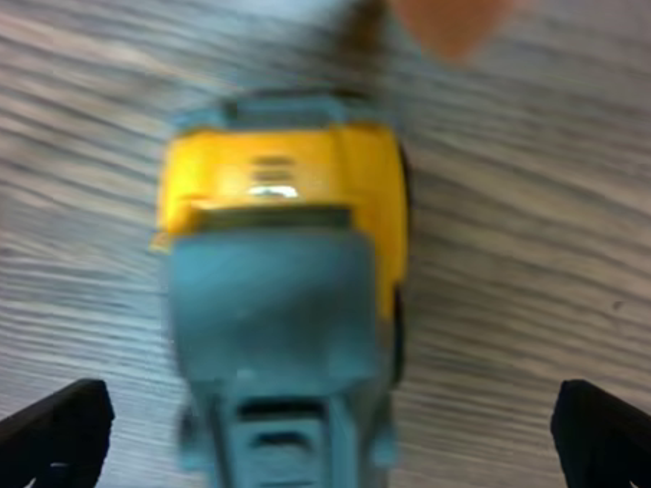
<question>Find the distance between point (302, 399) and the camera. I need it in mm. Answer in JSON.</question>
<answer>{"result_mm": 90}</answer>
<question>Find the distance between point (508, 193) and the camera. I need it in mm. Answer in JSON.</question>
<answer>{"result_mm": 145}</answer>
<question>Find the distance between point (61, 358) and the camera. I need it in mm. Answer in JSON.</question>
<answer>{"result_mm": 169}</answer>
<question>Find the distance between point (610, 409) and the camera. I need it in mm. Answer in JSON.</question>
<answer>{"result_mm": 77}</answer>
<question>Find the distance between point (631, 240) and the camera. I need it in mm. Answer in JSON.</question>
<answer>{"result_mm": 151}</answer>
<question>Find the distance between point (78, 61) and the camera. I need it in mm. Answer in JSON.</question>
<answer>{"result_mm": 132}</answer>
